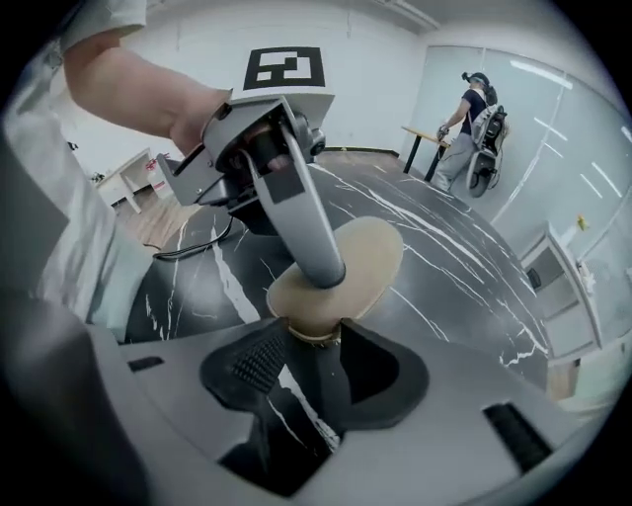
Looking at this photo, what's the depth of pixel (358, 282)?
(1) 0.9in
(2) 4.1in
(3) 1.9in
Answer:
(2)
Can you tell how far pixel (436, 314) is from the camera?
(1) 12.2in
(2) 26.4in
(3) 2.6in
(4) 5.7in
Answer:
(4)
How far is pixel (444, 330) away from pixel (436, 314)?
(1) 0.9in
(2) 1.3in
Answer:
(1)
Looking at this photo, what's the depth of pixel (444, 330)?
(1) 3.0in
(2) 1.0in
(3) 1.8in
(4) 5.2in
Answer:
(4)
I'm trying to tell which is farther from the camera, pixel (372, 116) or pixel (334, 167).
(1) pixel (334, 167)
(2) pixel (372, 116)
Answer:
(2)
Need depth of pixel (296, 226) from the camera.
(1) 5.9in
(2) 4.0in
Answer:
(2)
